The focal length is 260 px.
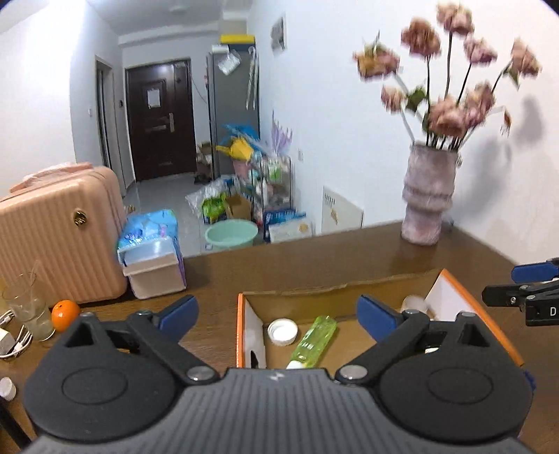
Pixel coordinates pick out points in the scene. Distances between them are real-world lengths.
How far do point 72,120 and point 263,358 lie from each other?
8.982ft

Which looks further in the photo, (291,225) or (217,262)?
(291,225)

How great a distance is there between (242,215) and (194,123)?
280.0cm

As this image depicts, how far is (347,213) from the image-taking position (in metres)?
1.36

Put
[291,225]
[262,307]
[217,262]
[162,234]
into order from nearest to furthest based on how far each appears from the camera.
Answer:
[262,307], [162,234], [217,262], [291,225]

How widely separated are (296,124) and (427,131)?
59.61 inches

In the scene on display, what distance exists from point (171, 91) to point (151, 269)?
450.4 centimetres

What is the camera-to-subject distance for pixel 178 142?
4.20m

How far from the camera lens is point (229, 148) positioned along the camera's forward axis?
259.6 centimetres

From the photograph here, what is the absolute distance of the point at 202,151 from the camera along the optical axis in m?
4.05

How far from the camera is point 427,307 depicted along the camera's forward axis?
38.9cm

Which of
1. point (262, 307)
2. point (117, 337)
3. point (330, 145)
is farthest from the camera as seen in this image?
point (330, 145)

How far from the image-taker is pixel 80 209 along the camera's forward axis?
322 millimetres

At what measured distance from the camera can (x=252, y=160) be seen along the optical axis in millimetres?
2271

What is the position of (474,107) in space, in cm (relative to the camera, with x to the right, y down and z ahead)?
(38.3, -24.6, 35.8)

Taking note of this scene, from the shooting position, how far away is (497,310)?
0.35 metres

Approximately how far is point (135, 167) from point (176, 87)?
159.9 centimetres

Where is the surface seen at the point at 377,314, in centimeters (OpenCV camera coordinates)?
(4.7, 3.9, 11.4)

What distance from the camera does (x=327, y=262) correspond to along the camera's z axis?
0.54m

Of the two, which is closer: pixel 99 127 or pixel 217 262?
pixel 217 262

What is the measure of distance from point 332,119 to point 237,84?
176.1 cm

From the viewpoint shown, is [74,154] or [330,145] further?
[74,154]

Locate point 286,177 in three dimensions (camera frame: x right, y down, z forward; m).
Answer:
(0.059, -0.441, 2.064)
